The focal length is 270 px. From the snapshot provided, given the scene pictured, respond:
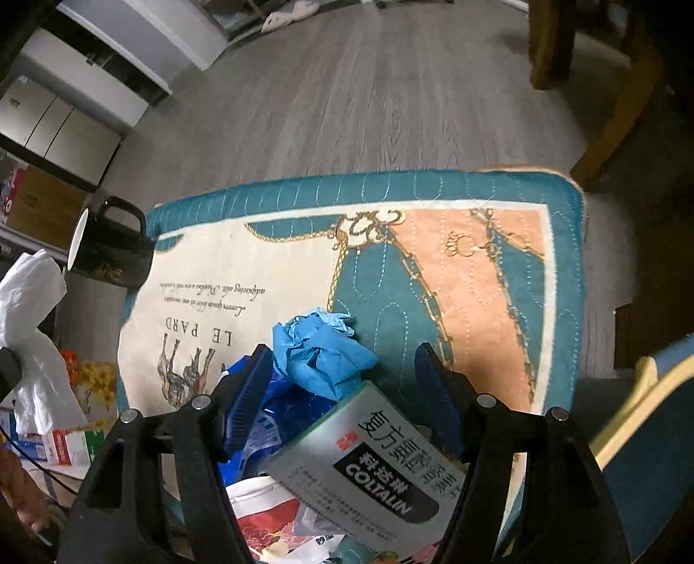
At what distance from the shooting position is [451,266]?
0.154 m

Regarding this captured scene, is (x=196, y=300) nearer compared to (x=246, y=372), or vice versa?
(x=246, y=372)

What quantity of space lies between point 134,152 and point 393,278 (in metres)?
2.090

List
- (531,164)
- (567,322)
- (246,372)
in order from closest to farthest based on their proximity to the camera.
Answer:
(246,372) → (567,322) → (531,164)

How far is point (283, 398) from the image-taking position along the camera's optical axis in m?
0.133

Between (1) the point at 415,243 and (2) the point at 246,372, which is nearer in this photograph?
(2) the point at 246,372

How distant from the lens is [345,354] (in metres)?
0.129

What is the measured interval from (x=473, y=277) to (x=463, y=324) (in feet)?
0.094

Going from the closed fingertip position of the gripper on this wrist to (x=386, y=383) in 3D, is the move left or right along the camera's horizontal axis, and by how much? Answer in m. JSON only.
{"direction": "right", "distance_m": 0.025}

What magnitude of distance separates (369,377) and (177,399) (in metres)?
0.209

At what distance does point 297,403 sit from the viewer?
0.434 feet

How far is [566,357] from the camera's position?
0.112 metres

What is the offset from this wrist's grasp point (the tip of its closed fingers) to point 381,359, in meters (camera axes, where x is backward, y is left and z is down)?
(-0.030, -0.022, 0.010)

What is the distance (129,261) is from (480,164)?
561 mm

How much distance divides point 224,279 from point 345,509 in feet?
0.667

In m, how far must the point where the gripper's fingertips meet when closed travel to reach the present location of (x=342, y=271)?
0.070

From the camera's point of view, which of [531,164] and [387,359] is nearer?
[387,359]

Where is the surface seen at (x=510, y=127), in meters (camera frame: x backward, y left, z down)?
(-0.384, -0.330, -0.310)

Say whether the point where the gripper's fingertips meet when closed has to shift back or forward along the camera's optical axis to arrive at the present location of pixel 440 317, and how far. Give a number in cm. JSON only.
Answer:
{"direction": "forward", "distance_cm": 2.1}

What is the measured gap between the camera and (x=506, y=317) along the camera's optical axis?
0.134 meters

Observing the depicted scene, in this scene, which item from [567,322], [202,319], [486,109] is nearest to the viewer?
[567,322]

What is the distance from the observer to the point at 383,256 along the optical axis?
0.173 meters

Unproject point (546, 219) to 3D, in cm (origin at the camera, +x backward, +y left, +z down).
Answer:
(-13.2, -13.1, -4.2)

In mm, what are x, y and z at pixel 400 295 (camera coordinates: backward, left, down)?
(-164, -35, 7)

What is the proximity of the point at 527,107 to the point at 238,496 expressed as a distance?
729mm

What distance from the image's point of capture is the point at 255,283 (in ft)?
0.688

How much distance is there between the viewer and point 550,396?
0.363ft
